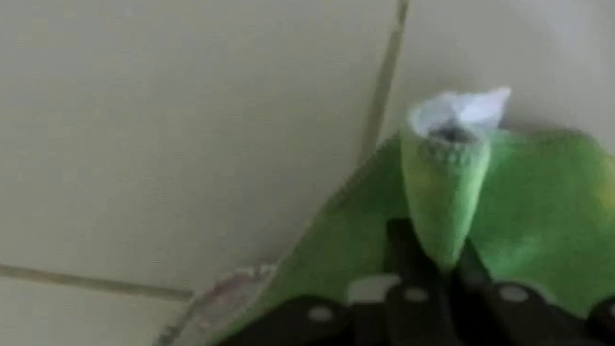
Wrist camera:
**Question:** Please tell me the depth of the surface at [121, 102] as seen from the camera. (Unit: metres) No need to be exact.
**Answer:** The surface at [121, 102] sits about 0.18 metres away.

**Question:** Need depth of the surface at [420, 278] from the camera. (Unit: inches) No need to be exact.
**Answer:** It's about 5 inches away.

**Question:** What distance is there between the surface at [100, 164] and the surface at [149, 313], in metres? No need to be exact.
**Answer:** They're about 0.04 metres apart.

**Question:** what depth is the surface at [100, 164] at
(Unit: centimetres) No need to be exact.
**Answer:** Approximately 18 centimetres.

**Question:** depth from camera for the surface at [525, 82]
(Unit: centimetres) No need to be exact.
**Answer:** 19 centimetres.

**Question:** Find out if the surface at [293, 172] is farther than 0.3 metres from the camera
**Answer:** no

